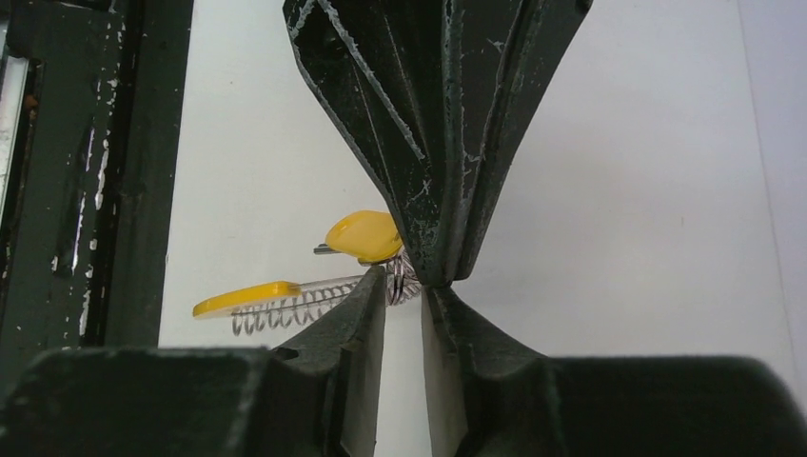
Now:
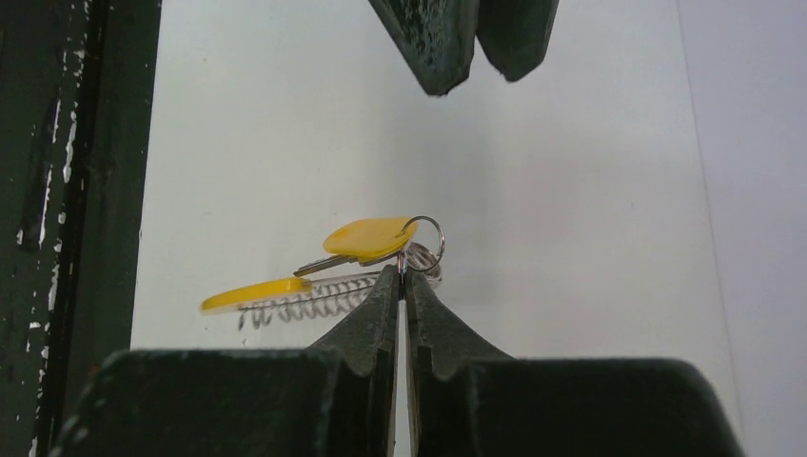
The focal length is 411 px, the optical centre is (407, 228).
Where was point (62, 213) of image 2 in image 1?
[93, 240]
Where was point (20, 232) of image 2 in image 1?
[55, 259]
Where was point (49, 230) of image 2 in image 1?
[81, 257]
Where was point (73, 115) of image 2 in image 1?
[106, 143]
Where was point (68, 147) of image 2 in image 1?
[101, 174]
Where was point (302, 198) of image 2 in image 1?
[327, 219]
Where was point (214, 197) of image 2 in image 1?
[239, 220]
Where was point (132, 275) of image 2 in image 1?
[159, 299]
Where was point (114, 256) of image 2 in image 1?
[142, 280]
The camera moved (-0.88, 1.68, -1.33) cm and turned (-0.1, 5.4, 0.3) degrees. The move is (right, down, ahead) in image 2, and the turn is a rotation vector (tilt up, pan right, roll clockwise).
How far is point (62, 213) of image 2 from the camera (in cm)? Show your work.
In image 1: (93, 240)
Lens distortion: small
Corrected for the turn = (93, 240) rotated by (0.1, -5.4, -0.3) degrees = (27, 242)
Disparity in x = 27 - 62 = -35 px
Pixels from centre = 27 - 407 = -380 px
Depth = (focal length * move right - pixels from centre * move ahead) / disparity = (411 * (-0.88) - (-380) * (-1.33)) / (-35) = (-361.68 - 505.4) / (-35) = -867.08 / (-35) = 24.8 cm
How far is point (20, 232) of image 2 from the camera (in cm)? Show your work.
In image 1: (55, 259)
Lens distortion: small
Corrected for the turn = (55, 259) rotated by (0.1, -5.4, -0.3) degrees = (-18, 263)
Disparity in x = -18 - 20 = -38 px
Pixels from centre = -18 - 407 = -425 px
Depth = (focal length * move right - pixels from centre * move ahead) / disparity = (411 * (-0.88) - (-425) * (-1.33)) / (-38) = (-361.68 - 565.25) / (-38) = -926.93 / (-38) = 24.4 cm
